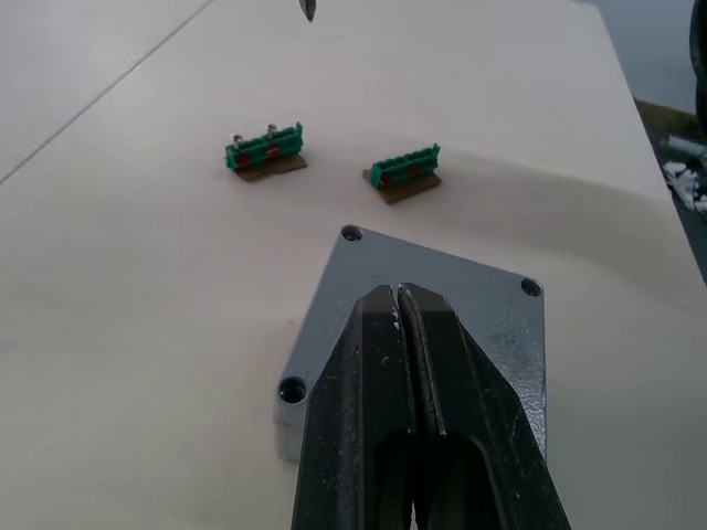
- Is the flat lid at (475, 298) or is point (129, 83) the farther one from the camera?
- point (129, 83)
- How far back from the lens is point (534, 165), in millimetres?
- approximately 284 mm
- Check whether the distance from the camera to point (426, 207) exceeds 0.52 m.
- no
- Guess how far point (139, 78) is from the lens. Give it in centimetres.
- approximately 28.2 cm
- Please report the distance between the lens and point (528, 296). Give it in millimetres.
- approximately 147 mm
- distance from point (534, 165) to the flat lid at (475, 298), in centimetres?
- approximately 18.0 cm
